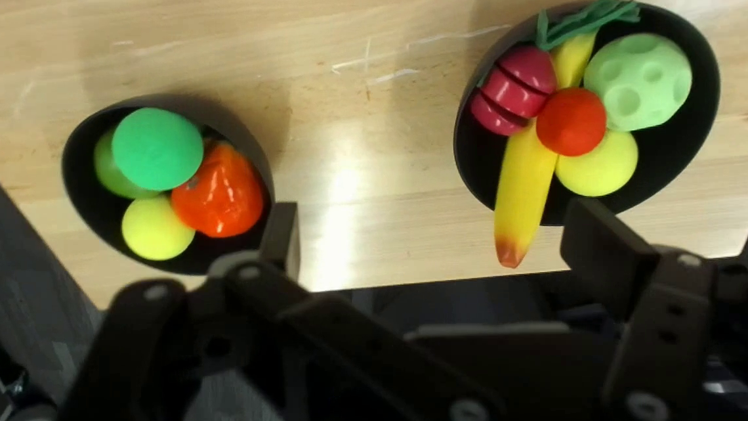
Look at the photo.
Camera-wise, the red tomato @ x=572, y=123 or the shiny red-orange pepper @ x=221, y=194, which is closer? The red tomato
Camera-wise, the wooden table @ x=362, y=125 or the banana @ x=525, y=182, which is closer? The banana
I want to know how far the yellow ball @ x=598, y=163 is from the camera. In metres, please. 0.343 metres
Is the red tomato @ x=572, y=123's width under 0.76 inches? No
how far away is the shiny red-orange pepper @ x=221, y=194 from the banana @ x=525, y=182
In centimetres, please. 23.1 centimetres
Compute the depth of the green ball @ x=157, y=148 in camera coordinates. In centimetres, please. 33.1 centimetres
